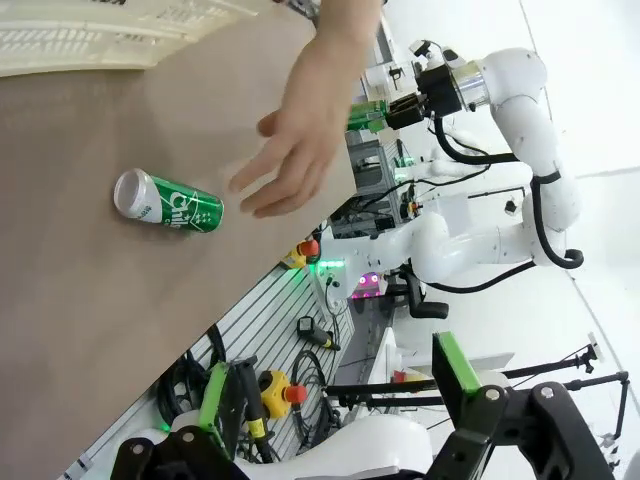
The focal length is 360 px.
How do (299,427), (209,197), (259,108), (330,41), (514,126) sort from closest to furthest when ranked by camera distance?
1. (330,41)
2. (209,197)
3. (514,126)
4. (259,108)
5. (299,427)

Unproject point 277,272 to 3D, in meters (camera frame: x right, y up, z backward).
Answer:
(-0.124, -0.034, -0.896)

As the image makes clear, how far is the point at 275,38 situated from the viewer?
74.4 cm

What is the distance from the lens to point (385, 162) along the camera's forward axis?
8.768 ft

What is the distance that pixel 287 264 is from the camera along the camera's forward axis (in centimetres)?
89.8

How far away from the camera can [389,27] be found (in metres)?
3.864

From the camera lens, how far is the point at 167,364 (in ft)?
1.244

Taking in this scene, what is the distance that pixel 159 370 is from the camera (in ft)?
1.202

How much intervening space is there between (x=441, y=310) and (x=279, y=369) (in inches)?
110.29

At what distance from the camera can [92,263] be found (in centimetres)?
30.5

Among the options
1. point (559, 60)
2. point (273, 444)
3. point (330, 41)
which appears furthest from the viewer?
point (559, 60)

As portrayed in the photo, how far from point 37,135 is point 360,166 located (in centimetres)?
309.4

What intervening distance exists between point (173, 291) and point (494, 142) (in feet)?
14.694

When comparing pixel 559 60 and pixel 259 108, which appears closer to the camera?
pixel 259 108

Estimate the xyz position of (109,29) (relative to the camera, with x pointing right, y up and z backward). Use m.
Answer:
(-0.196, 0.206, -0.236)

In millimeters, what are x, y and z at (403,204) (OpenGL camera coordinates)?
(635, 452, -2928)

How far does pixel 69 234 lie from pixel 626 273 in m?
5.544

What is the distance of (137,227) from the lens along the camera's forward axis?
36.5 centimetres

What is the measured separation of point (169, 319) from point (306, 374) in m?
0.632

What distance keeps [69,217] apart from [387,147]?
9.062ft

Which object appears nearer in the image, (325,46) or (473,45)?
(325,46)

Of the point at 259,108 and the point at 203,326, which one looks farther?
the point at 259,108

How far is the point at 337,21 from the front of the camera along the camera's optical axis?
287 millimetres
